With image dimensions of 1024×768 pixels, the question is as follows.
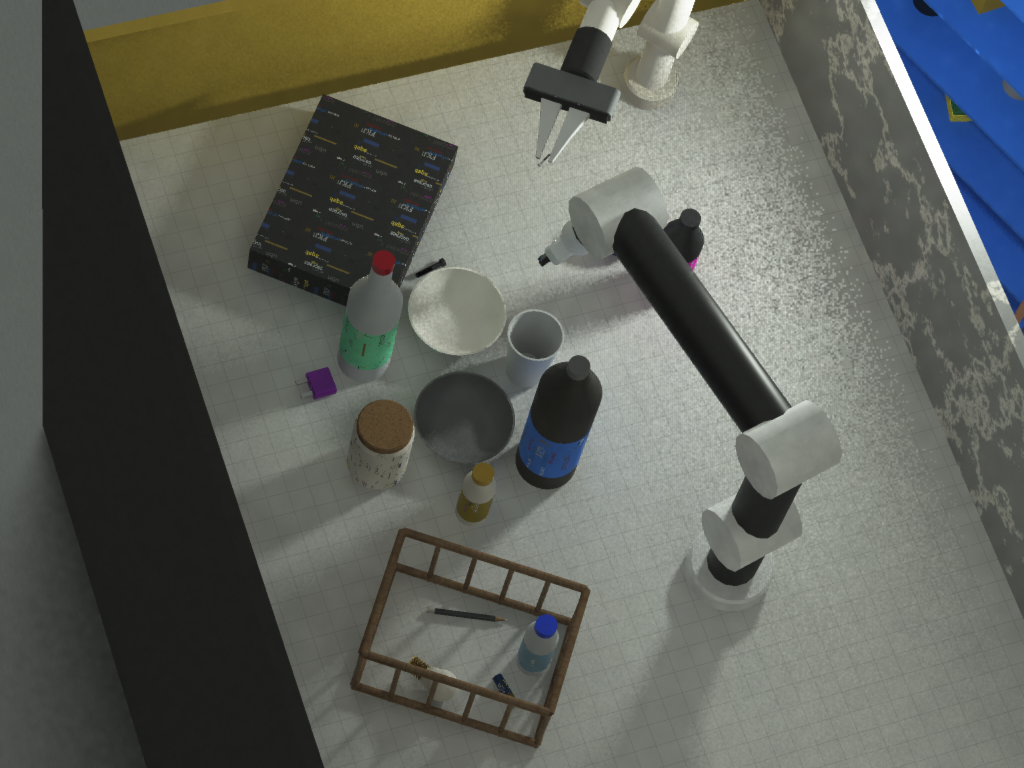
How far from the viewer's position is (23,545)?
5.28 metres

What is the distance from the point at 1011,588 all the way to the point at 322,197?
1137 mm

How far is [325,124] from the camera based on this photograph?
4.56m

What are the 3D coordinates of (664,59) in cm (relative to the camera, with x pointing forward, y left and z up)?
(461.1, -22.6, 48.0)

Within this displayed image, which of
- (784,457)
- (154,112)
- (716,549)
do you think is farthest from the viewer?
(154,112)

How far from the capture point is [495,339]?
14.630ft

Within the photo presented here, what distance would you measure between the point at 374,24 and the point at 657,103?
0.44 meters

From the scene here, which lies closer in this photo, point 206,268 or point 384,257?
point 384,257

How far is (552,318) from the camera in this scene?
173.55 inches

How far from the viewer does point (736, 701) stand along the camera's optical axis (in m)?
4.31

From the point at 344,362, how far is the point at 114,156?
59.2cm

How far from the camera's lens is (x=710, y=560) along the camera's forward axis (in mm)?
4339

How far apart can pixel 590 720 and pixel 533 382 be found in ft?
1.67

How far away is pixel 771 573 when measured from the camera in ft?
14.32

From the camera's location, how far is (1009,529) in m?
4.40

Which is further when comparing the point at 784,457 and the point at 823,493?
the point at 823,493

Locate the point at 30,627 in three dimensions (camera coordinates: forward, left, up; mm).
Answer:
(5220, 807, -408)
